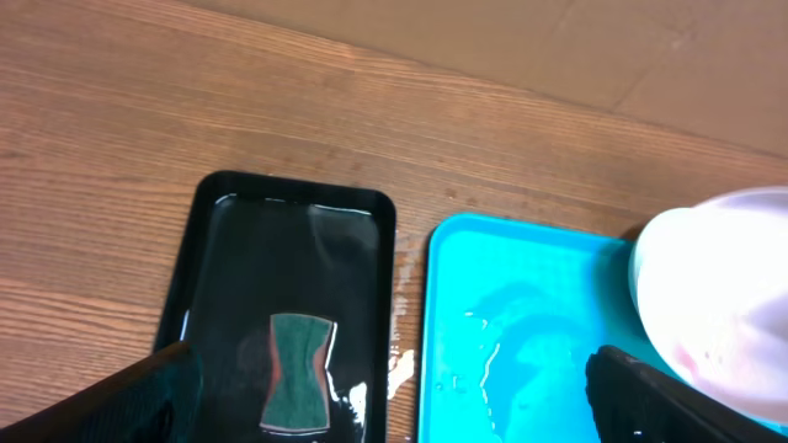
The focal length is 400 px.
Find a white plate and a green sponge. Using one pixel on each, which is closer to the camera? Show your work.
White plate: pixel (728, 283), depth: about 47.7 cm
Green sponge: pixel (296, 390), depth: about 32.7 cm
Compare the depths: 32.7 < 47.7
Closer to the camera: green sponge
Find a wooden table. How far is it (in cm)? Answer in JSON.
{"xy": [111, 135], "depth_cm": 41.3}
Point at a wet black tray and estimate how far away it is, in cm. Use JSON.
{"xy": [202, 234], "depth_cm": 38.0}
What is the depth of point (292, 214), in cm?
41.0
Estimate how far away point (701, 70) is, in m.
0.501
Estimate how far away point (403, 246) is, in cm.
42.6
